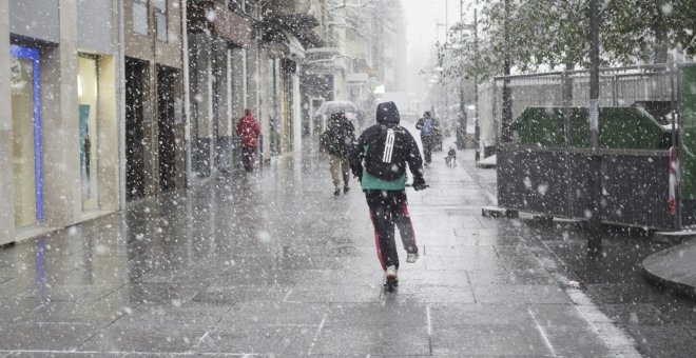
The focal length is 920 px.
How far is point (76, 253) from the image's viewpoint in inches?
413

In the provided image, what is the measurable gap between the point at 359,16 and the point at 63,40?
4948 cm

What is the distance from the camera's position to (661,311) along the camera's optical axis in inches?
279

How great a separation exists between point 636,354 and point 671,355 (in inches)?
8.3

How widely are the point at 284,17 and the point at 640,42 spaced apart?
625 inches

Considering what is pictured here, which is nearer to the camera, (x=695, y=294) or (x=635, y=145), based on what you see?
(x=695, y=294)

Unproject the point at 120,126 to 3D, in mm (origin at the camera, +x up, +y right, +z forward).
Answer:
(897, -3904, 15828)

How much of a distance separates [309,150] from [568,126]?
29951 millimetres

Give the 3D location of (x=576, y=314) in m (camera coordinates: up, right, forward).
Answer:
(-1.03, 1.73, 6.99)

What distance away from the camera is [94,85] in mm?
15414

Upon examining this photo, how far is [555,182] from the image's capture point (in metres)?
12.7

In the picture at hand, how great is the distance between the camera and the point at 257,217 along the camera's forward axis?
46.1 feet

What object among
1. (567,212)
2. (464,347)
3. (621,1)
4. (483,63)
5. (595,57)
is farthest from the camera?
(483,63)

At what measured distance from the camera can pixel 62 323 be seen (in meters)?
6.78

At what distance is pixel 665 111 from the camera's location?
1130 centimetres

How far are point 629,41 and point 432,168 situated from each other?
30.5ft

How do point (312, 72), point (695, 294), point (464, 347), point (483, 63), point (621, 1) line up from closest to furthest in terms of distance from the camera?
point (464, 347) → point (695, 294) → point (621, 1) → point (483, 63) → point (312, 72)

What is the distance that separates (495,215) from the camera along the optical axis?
45.1 feet

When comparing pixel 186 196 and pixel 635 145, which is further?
pixel 186 196

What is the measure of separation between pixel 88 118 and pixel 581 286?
9.72m

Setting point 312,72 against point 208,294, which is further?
point 312,72

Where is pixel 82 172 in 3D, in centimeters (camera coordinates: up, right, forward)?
(11, -429, 1491)

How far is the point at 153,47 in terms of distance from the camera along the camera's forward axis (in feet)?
60.6
